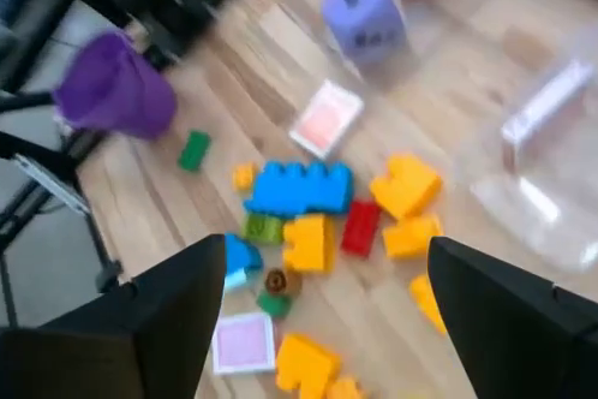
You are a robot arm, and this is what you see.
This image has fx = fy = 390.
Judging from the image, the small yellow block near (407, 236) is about 6.6cm long.
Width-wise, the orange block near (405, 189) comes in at 5.4cm.
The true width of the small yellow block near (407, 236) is 4.0cm.
